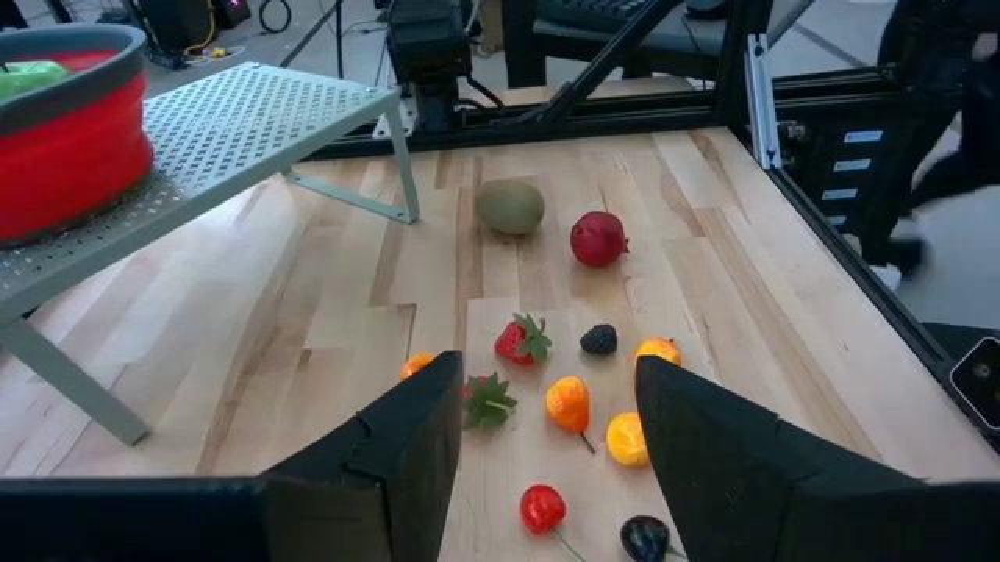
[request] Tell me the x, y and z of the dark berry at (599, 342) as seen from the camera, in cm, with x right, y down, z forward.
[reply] (6.8, 4.1, 36.4)
